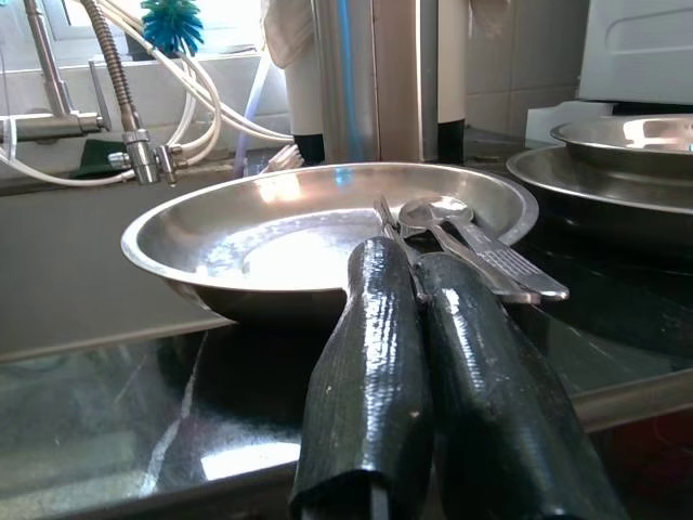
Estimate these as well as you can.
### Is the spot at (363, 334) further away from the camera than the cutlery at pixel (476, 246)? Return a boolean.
false

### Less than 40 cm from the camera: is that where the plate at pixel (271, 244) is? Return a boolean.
true

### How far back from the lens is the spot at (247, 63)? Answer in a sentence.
By my estimate, the spot at (247, 63) is 55.9 cm from the camera.

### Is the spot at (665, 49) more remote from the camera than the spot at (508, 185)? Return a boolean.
true

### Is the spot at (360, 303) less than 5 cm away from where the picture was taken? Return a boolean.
false

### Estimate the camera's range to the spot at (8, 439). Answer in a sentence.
The spot at (8, 439) appears at a camera distance of 13.0 cm.

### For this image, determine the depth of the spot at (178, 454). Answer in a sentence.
The spot at (178, 454) has a depth from the camera of 12.1 cm.

